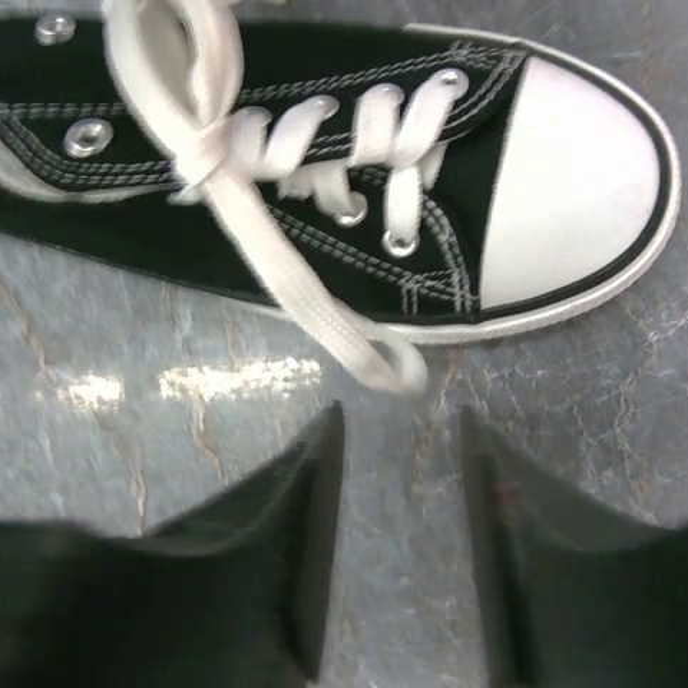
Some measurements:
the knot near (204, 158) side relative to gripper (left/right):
Left
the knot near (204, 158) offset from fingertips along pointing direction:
3 centimeters
